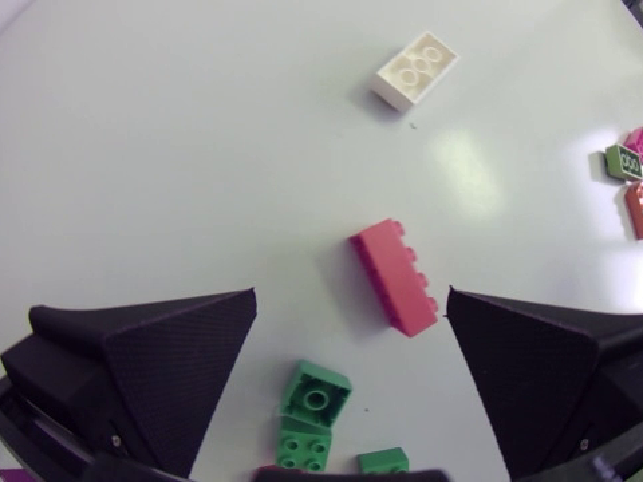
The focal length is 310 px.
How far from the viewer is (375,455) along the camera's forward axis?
0.561 ft

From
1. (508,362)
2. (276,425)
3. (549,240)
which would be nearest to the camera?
(508,362)

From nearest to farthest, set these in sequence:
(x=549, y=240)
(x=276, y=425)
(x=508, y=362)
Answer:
(x=508, y=362), (x=276, y=425), (x=549, y=240)

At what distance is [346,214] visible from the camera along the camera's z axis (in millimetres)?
183

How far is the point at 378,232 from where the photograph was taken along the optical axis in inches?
6.01

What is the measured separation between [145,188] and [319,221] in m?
0.117

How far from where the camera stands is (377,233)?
15.3 centimetres

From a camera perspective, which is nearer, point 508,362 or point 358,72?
point 508,362

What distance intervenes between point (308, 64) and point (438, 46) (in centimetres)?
9.5

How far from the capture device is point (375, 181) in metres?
0.186

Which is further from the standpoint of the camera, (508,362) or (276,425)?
(276,425)

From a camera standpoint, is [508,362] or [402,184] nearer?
[508,362]

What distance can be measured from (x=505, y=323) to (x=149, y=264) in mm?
189

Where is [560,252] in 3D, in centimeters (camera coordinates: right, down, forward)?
(19.7, 1.4, 19.6)

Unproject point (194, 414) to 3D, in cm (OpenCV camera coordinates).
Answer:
(-3.7, 4.9, 7.1)

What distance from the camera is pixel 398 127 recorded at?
189mm

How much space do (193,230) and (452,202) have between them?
0.167 meters

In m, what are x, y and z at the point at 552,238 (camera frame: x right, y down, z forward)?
(0.186, 0.002, 0.195)

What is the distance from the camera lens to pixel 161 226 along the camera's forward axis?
0.569 ft

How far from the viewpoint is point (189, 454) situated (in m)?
0.065

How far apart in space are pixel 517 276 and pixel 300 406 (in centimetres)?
17.5

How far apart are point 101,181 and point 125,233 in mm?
45

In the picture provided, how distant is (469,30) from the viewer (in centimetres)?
20.0
